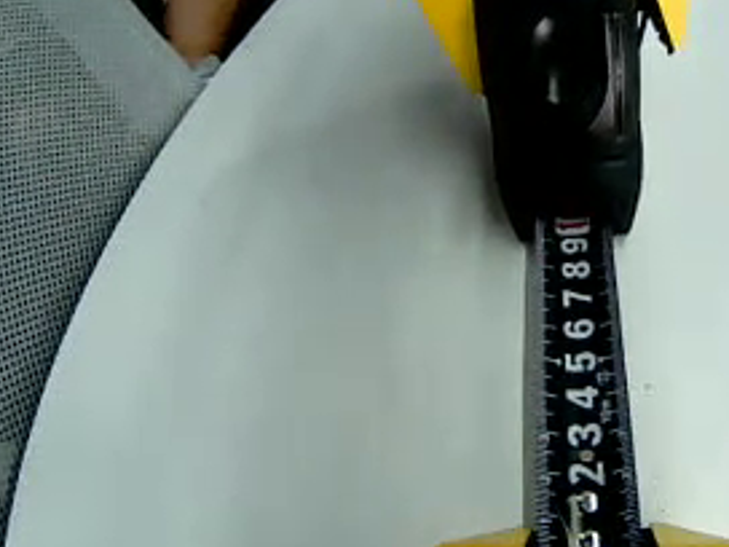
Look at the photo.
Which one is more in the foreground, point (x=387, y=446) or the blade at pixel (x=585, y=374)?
The blade at pixel (x=585, y=374), I think.
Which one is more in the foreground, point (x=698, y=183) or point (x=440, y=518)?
Point (x=440, y=518), I think.
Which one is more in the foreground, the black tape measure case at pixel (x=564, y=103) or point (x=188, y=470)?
The black tape measure case at pixel (x=564, y=103), I think.
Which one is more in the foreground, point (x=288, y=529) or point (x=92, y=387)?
Point (x=288, y=529), I think.
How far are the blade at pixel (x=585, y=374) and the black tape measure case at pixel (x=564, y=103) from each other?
Best guess: 7.0 centimeters.
